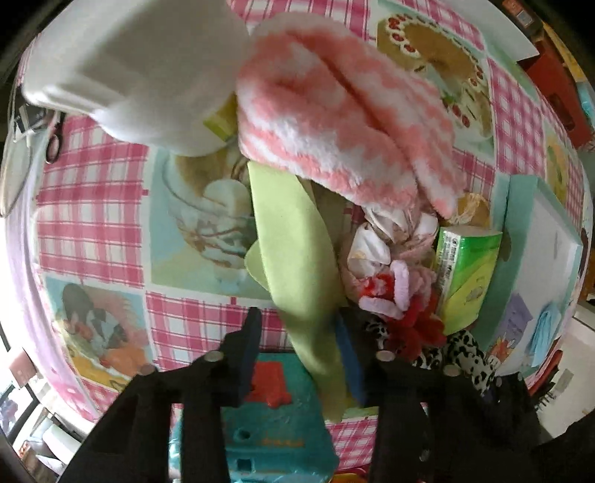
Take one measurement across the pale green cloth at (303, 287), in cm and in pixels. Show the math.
Actual size ≈ 3.7 cm
Edges: (271, 298), (339, 276)
Apparent size = √((339 - 271)² + (298 - 276)²) = 71 px
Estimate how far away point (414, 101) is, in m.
0.077
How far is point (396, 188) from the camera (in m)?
0.087
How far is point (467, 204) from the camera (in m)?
0.110
